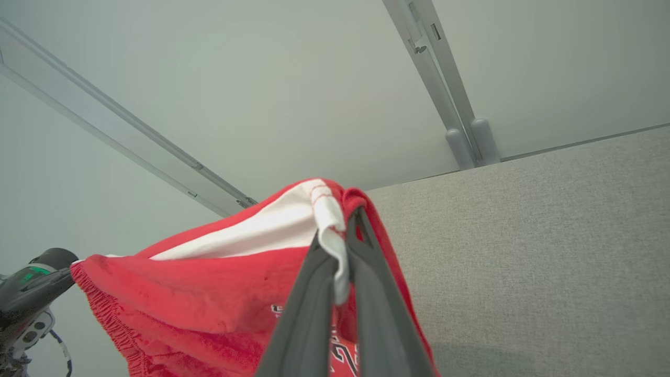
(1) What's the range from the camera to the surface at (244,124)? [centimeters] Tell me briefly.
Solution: The distance between the lens and the surface at (244,124) is 85.9 cm.
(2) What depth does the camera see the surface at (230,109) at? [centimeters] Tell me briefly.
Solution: Along the camera's viewing axis, the surface at (230,109) is 81.8 cm out.
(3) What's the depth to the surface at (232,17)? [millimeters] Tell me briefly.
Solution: Along the camera's viewing axis, the surface at (232,17) is 582 mm out.
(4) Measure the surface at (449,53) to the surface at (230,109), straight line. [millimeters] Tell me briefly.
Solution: The 3D distance between the surface at (449,53) and the surface at (230,109) comes to 640 mm.
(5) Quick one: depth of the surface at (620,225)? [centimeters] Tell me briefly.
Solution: The surface at (620,225) is at a depth of 26.2 cm.
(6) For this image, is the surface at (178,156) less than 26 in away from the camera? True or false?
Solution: false
